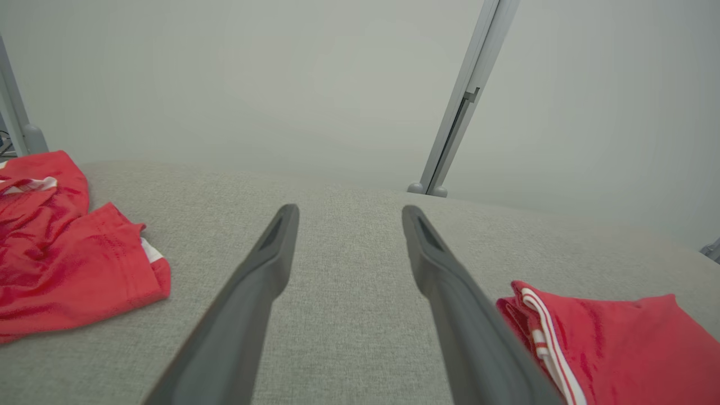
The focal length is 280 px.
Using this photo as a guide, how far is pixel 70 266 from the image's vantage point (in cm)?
18.9

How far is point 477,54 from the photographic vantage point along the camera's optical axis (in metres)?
0.585

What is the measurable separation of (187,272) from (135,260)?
0.037 metres

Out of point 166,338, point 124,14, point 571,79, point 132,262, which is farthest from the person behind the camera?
point 571,79

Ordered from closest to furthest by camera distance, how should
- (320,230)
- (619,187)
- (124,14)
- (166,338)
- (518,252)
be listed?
(166,338) < (320,230) < (518,252) < (124,14) < (619,187)

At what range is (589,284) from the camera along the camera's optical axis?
0.298m

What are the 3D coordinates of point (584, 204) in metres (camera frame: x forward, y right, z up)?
(0.786, 0.656, -0.029)

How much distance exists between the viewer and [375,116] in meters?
0.643

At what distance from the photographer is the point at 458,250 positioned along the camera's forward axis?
0.309 m

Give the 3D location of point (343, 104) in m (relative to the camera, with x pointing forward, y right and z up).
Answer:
(0.628, -0.035, 0.205)

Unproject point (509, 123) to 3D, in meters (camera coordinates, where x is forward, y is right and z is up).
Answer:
(0.661, 0.365, 0.172)

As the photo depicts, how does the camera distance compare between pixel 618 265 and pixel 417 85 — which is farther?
pixel 417 85

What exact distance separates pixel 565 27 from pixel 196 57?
77.3cm

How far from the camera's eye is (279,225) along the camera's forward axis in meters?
0.091

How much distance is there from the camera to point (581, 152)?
0.701 meters

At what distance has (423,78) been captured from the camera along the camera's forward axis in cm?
60.2

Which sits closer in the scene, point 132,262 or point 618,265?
point 132,262

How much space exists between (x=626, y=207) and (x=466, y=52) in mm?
702

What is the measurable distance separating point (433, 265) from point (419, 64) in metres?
0.602

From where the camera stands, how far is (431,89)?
616mm

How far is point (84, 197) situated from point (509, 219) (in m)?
0.514

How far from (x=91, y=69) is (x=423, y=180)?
804 millimetres

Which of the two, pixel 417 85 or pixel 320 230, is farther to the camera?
pixel 417 85
